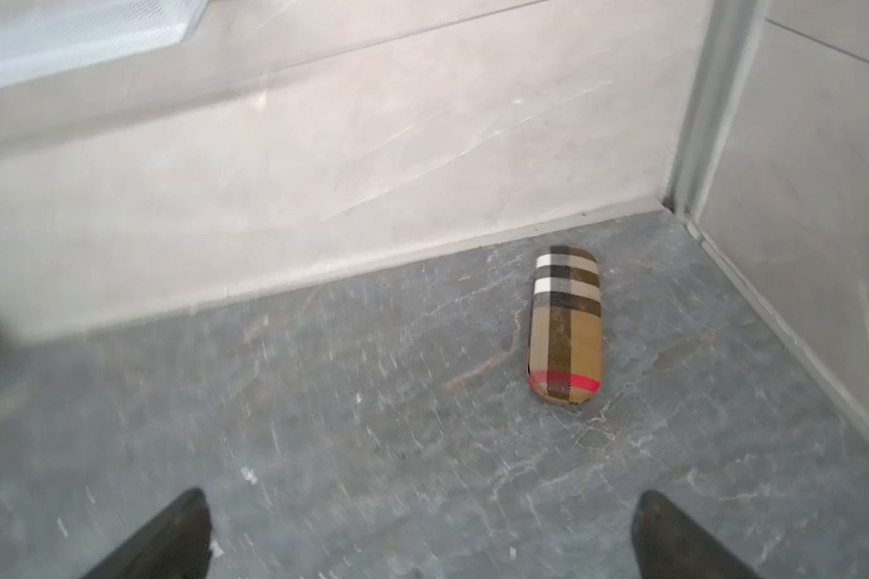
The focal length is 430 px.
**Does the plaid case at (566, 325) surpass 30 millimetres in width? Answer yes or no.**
yes

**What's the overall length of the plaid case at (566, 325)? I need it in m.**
Along its longest axis, the plaid case at (566, 325) measures 0.141 metres.

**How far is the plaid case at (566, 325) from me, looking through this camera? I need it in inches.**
The plaid case at (566, 325) lies at roughly 14.1 inches from the camera.

